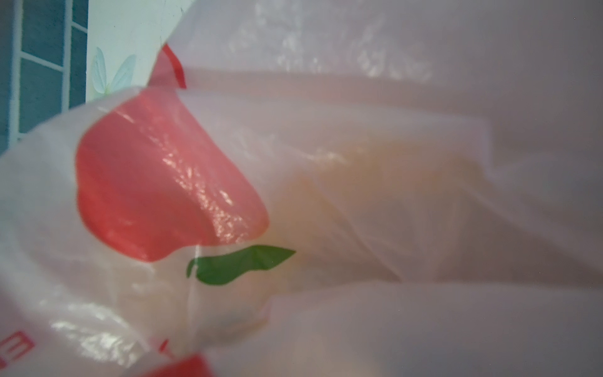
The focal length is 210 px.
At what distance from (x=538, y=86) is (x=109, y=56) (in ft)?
1.185

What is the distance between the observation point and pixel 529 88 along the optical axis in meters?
0.074

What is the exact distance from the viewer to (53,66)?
280 mm

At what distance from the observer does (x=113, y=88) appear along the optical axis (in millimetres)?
233

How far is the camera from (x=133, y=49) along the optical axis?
0.212m

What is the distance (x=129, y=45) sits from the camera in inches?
8.49

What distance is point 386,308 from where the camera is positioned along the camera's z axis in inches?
3.13

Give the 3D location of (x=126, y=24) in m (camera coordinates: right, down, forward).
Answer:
(-0.187, -0.168, 0.220)

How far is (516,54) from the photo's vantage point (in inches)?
2.99

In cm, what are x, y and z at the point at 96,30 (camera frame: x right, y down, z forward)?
(-25.0, -18.6, 25.4)

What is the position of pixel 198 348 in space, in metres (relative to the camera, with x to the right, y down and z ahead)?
(-0.057, 0.074, 0.111)

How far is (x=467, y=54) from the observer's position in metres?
0.080

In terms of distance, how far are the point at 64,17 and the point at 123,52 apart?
0.558 feet

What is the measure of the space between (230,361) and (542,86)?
14.2 cm

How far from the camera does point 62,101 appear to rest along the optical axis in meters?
0.287
